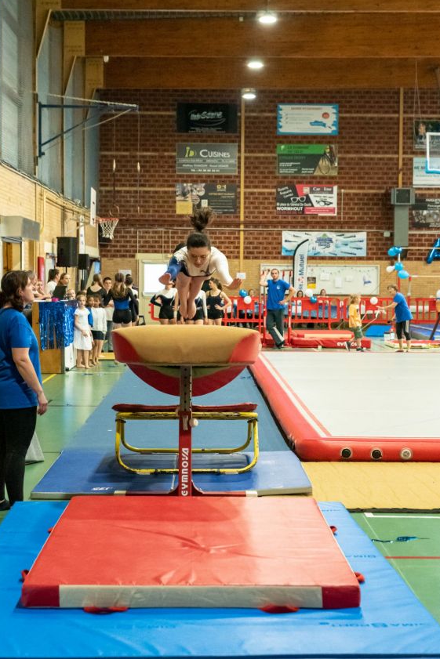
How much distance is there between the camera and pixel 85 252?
65.5 ft

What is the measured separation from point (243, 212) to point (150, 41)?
6.56 m

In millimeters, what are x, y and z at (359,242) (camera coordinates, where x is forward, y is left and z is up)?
(21999, -4161, 2593)

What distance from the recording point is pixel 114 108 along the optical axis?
16501mm

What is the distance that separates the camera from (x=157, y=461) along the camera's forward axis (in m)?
5.10

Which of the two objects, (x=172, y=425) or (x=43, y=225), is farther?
(x=43, y=225)

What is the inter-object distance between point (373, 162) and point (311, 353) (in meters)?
12.0

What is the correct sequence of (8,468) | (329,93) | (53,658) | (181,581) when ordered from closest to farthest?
1. (53,658)
2. (181,581)
3. (8,468)
4. (329,93)

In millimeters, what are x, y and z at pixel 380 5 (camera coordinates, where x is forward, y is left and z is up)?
(13353, -2882, 5832)

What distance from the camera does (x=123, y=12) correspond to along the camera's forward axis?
16877 mm

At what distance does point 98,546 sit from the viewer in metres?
3.08

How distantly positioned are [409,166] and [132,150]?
326 inches

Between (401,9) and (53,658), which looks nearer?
(53,658)

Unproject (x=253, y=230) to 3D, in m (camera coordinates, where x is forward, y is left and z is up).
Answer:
(22.14, -1.01, 2.96)

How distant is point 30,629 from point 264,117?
68.7 feet

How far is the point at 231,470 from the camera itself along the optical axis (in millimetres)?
4686

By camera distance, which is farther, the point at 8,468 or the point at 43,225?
the point at 43,225

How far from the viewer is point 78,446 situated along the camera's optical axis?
538 centimetres

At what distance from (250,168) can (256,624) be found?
20.3 meters

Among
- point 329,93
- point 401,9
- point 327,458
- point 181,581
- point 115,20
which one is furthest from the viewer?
point 329,93

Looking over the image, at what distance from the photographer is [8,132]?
13502 mm

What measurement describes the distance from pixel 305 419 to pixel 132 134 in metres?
17.6

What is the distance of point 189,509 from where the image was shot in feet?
11.7
